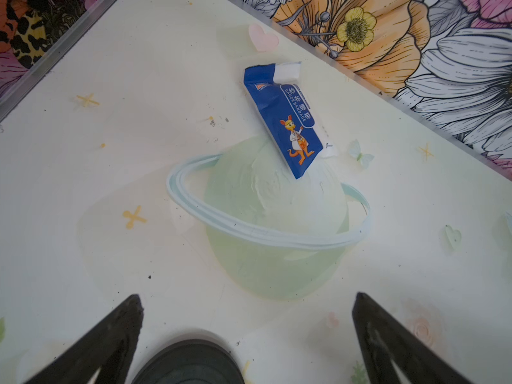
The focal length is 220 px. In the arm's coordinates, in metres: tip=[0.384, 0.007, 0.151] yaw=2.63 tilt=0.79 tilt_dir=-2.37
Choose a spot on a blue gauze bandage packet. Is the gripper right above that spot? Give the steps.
Blue gauze bandage packet: pixel (286, 123)
Where the gripper would land: (213, 274)
Gap right in the image ≈ 0.083 m
Gap up in the image ≈ 0.169 m
Image right, in the arm's axes = (cos(yaw), sin(yaw)) = (cos(2.63), sin(2.63)) = (-0.872, 0.490)
Image up, in the arm's axes = (-sin(yaw), cos(yaw)) = (-0.490, -0.872)
Move = gap right × image right + gap up × image up = 0.083 × (-0.872, 0.490) + 0.169 × (-0.490, -0.872) = (-0.155, -0.107) m
New position = tip + move = (0.384, 0.007) + (-0.155, -0.107) = (0.229, -0.100) m
Distance to move = √((-0.155)² + (-0.107)²) = 0.188 m
Lined up (within 0.02 m)? 0.188 ≥ 0.02, so no
